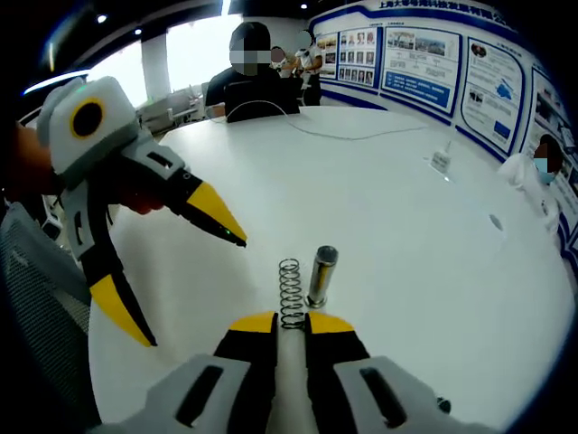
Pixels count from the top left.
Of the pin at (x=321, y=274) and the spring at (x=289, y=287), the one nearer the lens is the pin.
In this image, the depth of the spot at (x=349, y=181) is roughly 24.6 cm.
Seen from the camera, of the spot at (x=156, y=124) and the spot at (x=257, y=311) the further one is the spot at (x=156, y=124).
